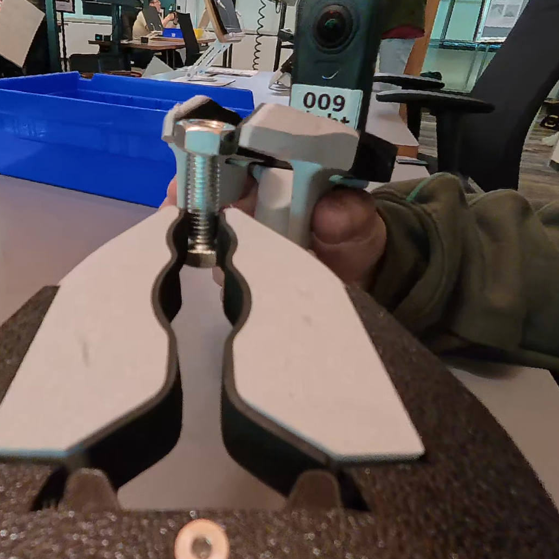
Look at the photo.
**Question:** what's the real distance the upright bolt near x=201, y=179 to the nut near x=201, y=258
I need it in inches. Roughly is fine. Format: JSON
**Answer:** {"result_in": 1}

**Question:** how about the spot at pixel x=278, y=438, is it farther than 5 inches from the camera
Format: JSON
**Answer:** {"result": false}

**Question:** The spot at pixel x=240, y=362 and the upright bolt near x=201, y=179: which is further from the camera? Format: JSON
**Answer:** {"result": "upright bolt near x=201, y=179"}

